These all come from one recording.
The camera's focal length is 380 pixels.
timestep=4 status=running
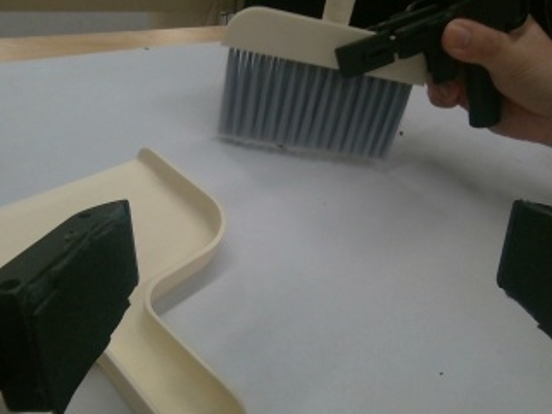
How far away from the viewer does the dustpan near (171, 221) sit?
0.225 m

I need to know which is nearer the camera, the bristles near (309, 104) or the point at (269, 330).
the point at (269, 330)

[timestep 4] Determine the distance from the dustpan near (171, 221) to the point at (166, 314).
0.062 m

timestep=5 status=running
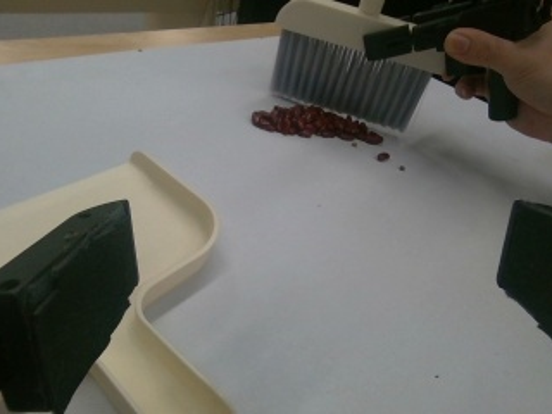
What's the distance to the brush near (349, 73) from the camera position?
0.366 m

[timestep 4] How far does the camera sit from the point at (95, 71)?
0.354 m

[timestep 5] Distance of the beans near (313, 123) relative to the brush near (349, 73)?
0.063 m

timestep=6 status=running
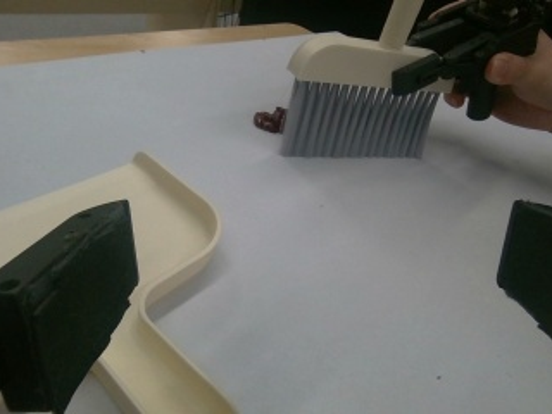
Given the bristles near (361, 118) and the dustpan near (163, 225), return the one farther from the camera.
the bristles

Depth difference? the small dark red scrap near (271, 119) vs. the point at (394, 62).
0.055 m

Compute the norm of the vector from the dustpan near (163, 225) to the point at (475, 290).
0.209 m

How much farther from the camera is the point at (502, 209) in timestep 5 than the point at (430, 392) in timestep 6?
0.151 m

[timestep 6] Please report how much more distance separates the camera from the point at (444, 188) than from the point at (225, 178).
0.064 m

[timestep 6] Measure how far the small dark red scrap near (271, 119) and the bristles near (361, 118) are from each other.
0.082 m

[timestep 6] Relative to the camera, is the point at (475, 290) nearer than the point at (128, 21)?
yes

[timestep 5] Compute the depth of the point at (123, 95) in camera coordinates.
0.334 m

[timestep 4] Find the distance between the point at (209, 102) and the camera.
0.358 m

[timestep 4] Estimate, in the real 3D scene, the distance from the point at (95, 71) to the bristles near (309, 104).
0.211 m

